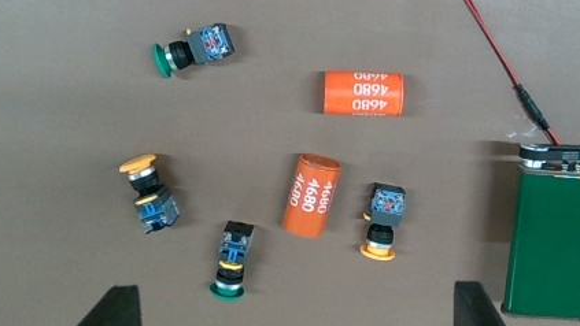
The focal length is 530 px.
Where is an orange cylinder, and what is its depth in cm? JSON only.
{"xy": [317, 176], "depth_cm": 55.2}
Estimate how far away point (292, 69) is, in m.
0.581
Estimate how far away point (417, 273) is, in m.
0.613
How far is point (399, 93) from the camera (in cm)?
54.5
